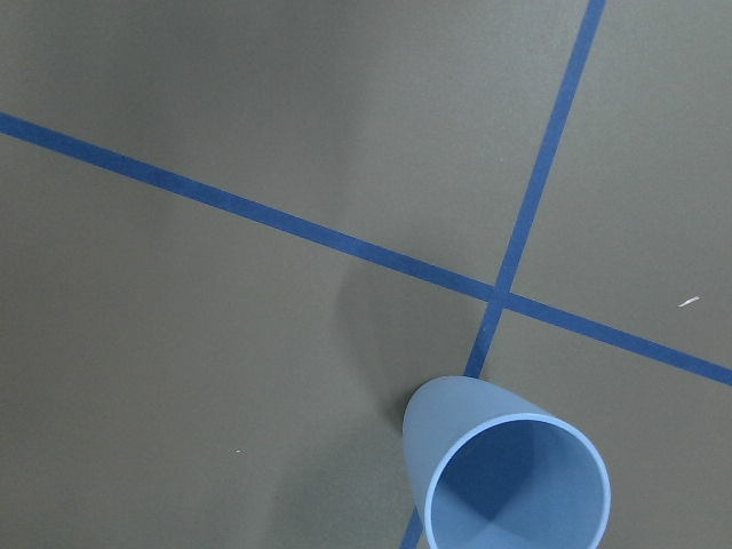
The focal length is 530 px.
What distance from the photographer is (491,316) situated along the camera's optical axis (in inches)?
12.53

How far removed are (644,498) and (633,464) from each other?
0.025m

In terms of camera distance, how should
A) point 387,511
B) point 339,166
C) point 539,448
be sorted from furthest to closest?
point 387,511
point 339,166
point 539,448

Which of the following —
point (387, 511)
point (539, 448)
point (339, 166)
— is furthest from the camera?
point (387, 511)

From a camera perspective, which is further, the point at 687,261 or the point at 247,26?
the point at 687,261

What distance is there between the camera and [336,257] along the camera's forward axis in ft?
0.995

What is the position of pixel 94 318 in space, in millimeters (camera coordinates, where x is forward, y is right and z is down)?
(289, -148, 22)

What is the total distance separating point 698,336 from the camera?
0.338 m

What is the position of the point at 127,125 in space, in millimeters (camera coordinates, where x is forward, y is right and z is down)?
(283, -127, -81)

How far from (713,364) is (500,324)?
14.7 centimetres

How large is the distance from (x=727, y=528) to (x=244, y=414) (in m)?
0.328

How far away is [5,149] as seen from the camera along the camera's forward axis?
27.6 centimetres

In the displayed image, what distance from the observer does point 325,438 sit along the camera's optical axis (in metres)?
0.311

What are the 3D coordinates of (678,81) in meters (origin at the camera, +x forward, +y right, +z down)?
(0.322, 0.190, -0.119)

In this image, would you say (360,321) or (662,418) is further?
(662,418)

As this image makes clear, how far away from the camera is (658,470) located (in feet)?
1.123

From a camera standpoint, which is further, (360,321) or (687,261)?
(687,261)

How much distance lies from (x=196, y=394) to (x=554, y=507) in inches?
7.67

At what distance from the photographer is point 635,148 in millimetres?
322

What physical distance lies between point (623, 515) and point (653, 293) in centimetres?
14.4

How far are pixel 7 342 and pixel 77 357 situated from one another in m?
0.036

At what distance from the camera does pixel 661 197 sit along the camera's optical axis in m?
0.327

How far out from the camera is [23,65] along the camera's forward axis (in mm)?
274
